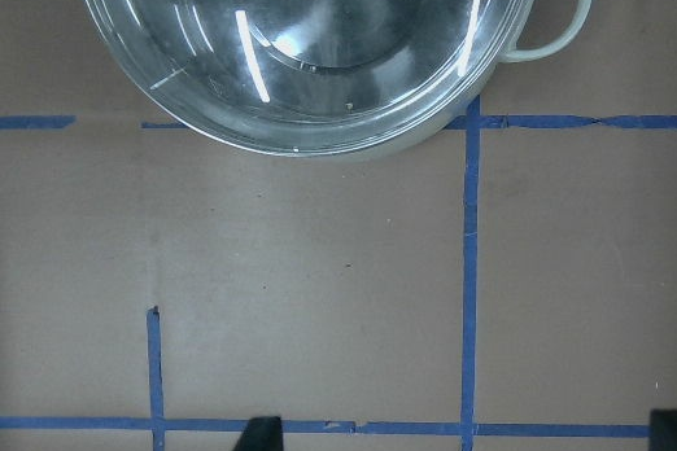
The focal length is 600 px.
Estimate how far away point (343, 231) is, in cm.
45.6
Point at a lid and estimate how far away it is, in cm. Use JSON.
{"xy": [295, 26], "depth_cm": 41.7}
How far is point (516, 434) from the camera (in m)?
0.469
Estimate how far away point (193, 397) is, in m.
0.471
